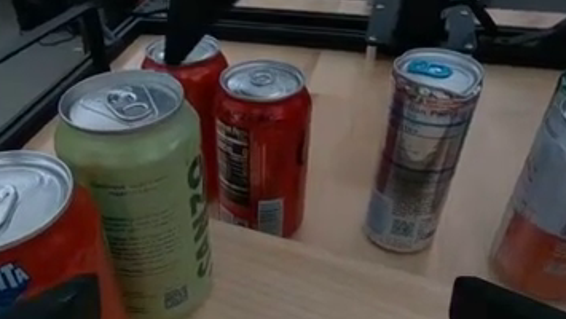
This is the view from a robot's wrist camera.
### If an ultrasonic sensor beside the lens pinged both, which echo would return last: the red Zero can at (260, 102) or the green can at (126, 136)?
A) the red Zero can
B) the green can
A

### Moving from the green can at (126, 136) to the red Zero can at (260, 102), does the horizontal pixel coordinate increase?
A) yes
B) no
A

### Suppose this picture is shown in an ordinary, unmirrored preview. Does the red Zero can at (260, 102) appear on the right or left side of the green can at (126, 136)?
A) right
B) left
A

